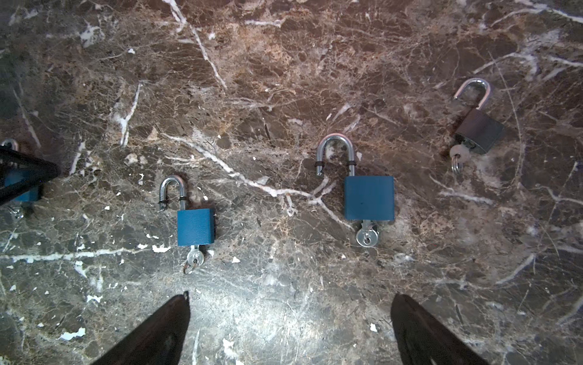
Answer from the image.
Prompt: Which way is the small blue padlock at x=369, y=192 from the gripper, left or right?
Response: right

Prompt: Please say if the small key at x=367, y=234 is on the left or right of the tool.
Response: right

Prompt: The small blue padlock at x=369, y=192 — how far ahead of the fingertips along the approach axis in cm? Digits only.
Response: 10.7

Prompt: How far ahead of your fingertips is the small key at x=367, y=234, counting only the way the gripper faces in cm? Digits only.
Response: 9.4

